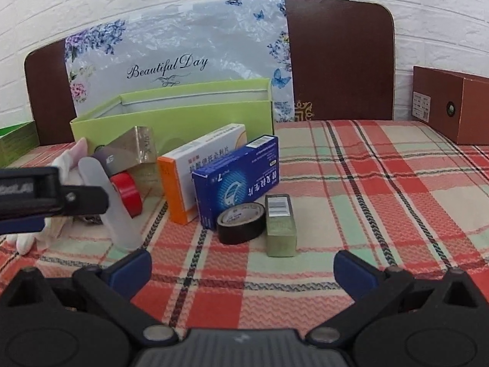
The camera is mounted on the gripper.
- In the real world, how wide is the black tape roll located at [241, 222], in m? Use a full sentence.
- The width of the black tape roll located at [241, 222] is 0.042 m.
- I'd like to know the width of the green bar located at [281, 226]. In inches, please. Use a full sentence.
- The span of the green bar located at [281, 226] from edge to edge is 0.9 in.
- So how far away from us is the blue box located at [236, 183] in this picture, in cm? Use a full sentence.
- The camera sees the blue box located at [236, 183] at a depth of 26.4 cm.
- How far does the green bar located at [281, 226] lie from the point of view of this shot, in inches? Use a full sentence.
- The z-distance from the camera to the green bar located at [281, 226] is 8.5 in.
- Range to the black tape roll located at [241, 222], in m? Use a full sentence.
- The black tape roll located at [241, 222] sits 0.232 m from the camera.
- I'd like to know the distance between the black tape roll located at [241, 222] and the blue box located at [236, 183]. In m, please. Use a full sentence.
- The black tape roll located at [241, 222] and the blue box located at [236, 183] are 0.046 m apart.
